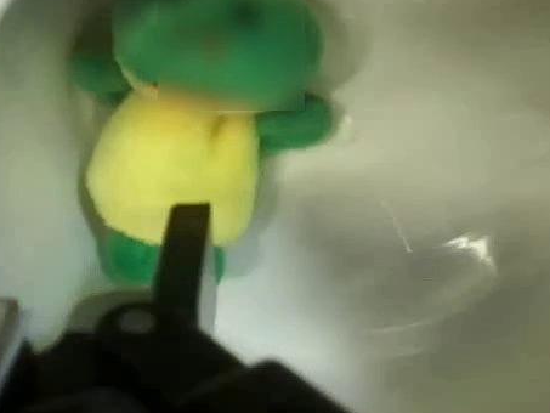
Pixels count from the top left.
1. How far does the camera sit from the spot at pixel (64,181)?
about 17.1 centimetres
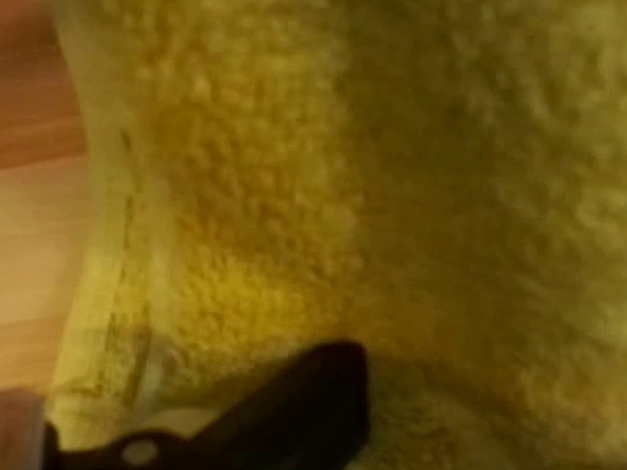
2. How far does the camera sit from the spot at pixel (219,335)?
about 13.1 centimetres
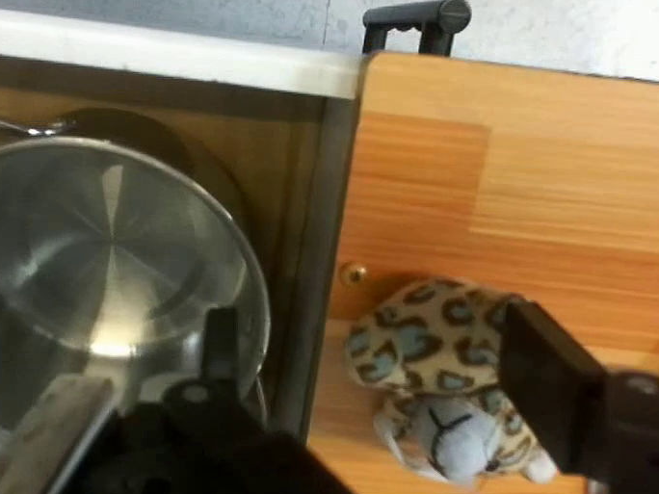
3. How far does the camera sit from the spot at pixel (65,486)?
about 9.0 centimetres
